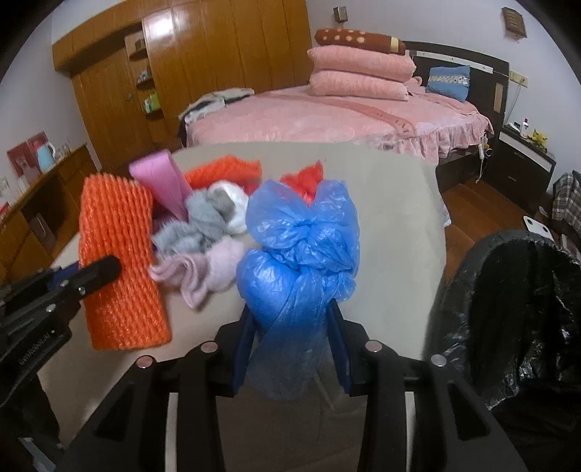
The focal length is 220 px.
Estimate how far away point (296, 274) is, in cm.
10.5
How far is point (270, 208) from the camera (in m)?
0.114
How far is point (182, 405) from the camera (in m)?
0.046
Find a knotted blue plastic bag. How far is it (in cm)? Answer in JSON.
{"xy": [307, 261], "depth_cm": 10.4}
